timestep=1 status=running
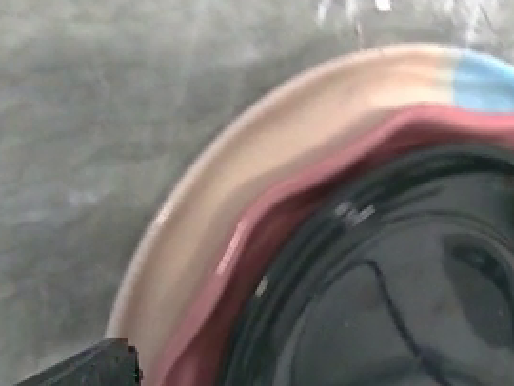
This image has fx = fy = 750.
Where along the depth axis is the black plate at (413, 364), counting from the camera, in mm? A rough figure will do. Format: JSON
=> {"estimate_mm": 220}
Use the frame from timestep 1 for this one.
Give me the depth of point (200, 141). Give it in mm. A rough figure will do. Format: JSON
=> {"estimate_mm": 212}
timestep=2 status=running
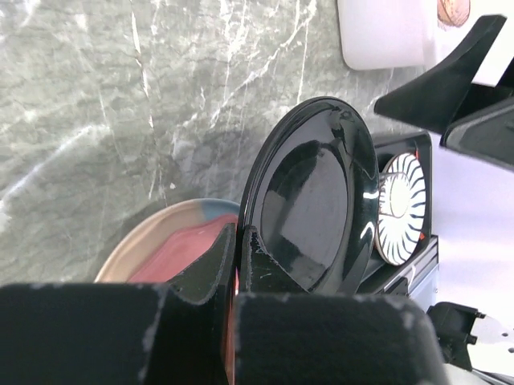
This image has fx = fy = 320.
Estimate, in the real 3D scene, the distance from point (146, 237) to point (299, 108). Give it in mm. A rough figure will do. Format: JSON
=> {"estimate_mm": 162}
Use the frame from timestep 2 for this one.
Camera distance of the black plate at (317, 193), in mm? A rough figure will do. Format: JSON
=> {"estimate_mm": 208}
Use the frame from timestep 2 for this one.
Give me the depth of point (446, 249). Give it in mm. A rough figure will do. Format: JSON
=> {"estimate_mm": 740}
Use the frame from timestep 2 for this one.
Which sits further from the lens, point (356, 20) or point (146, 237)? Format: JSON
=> {"estimate": "point (356, 20)"}
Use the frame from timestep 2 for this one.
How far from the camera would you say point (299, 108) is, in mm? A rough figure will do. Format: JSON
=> {"estimate_mm": 164}
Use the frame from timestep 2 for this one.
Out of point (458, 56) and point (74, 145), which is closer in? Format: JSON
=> {"estimate": "point (74, 145)"}
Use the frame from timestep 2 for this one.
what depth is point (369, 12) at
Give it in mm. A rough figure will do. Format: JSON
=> {"estimate_mm": 372}
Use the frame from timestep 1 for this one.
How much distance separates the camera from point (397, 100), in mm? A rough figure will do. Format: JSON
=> {"estimate_mm": 226}
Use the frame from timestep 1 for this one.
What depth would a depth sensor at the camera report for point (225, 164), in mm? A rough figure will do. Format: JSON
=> {"estimate_mm": 204}
